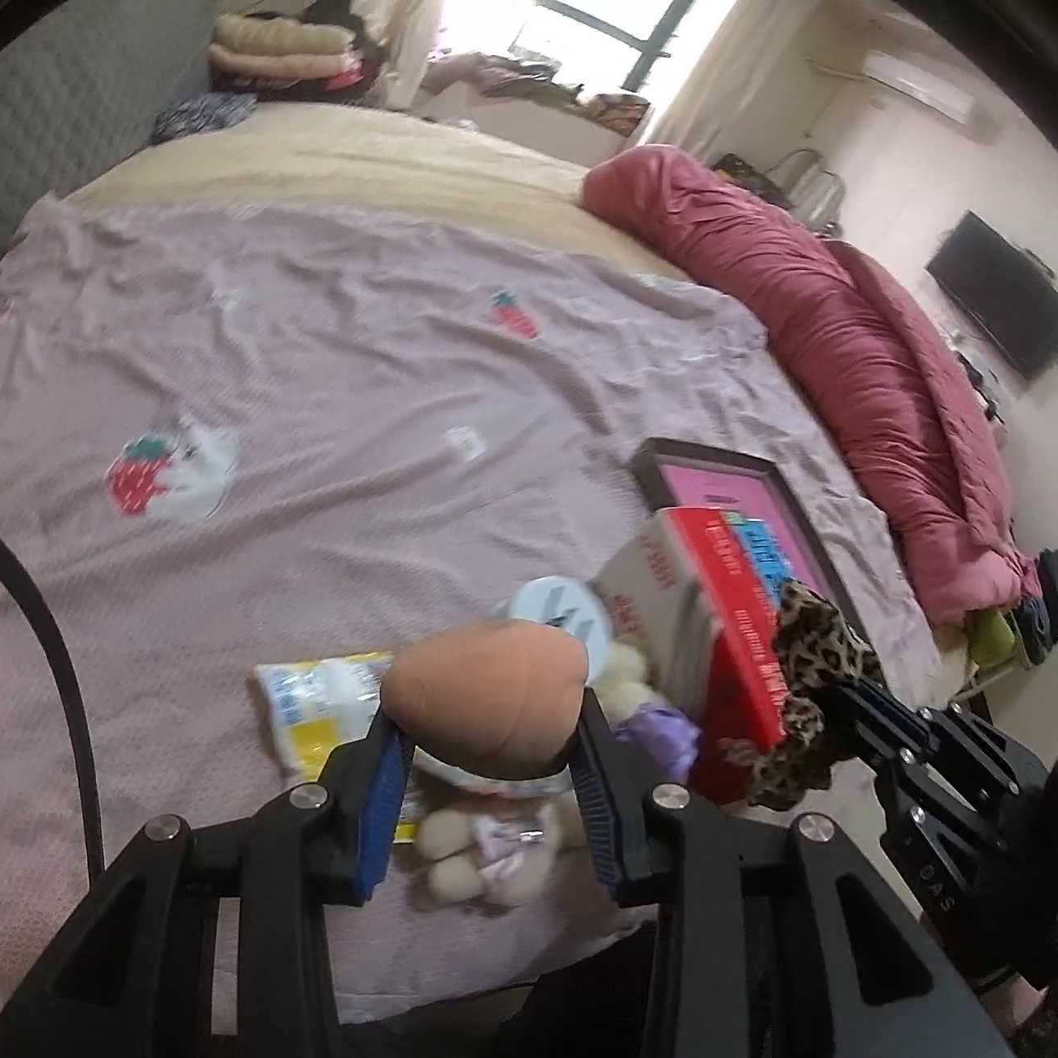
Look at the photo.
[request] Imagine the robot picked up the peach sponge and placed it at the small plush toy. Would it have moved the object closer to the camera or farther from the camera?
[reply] farther
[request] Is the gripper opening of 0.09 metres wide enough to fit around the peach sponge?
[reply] yes
